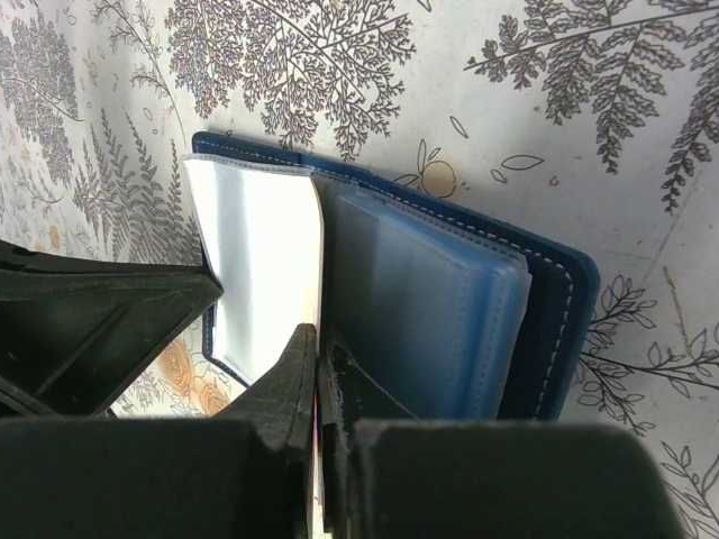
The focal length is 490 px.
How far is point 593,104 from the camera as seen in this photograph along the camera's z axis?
101 millimetres

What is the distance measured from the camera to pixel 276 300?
0.564ft

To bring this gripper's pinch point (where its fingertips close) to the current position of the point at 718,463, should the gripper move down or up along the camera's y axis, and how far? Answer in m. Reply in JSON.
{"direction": "down", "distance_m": 0.019}

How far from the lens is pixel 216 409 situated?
0.239m

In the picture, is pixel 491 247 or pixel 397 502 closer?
pixel 397 502

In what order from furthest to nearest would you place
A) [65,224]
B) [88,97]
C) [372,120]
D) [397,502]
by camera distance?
[65,224] → [88,97] → [372,120] → [397,502]

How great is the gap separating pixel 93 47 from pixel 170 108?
7.7 cm

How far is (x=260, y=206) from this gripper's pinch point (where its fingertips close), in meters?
0.048

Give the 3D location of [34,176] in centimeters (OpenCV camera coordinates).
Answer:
(-24.6, -7.0, 34.8)

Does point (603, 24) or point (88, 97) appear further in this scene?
point (88, 97)

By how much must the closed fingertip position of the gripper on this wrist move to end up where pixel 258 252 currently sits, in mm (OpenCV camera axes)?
(-23, -26, 22)

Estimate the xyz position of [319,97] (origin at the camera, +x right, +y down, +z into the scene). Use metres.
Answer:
(-0.012, -0.052, 0.147)

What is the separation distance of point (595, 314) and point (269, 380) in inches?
2.85

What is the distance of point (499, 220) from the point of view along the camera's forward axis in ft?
0.384

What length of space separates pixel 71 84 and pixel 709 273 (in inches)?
12.05

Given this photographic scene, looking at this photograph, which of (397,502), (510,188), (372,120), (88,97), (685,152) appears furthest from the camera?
(88,97)

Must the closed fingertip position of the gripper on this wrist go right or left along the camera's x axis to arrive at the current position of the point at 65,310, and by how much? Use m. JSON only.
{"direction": "left", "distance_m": 0.101}

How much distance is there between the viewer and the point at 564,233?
110 mm

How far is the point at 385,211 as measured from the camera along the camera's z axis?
0.121 m

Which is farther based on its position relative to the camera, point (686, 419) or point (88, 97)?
point (88, 97)

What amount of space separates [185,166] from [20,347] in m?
0.095

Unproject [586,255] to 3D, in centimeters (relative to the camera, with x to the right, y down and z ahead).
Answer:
(4.8, -0.3, 10.6)

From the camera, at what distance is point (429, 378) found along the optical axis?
0.366 ft

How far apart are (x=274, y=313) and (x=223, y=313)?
0.037 meters

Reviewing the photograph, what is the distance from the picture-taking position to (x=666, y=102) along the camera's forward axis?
0.093 m

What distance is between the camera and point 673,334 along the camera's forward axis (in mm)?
101
